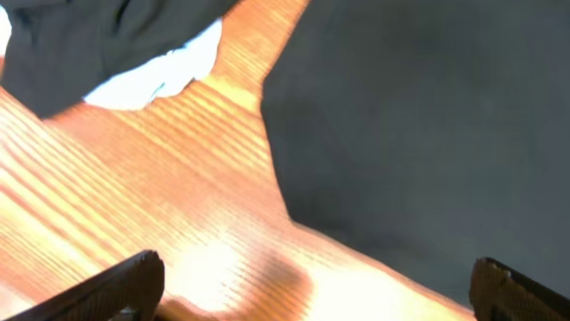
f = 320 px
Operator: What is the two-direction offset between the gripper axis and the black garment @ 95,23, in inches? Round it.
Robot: Move the gripper 7 in to the left and 2 in up.
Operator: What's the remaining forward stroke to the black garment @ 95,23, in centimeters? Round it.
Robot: Around 20 cm to go.
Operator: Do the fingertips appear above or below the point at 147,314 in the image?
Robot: The fingertips appear above the point at 147,314 in the image.
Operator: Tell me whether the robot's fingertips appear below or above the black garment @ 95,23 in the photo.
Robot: In the photo, the robot's fingertips are below the black garment @ 95,23.
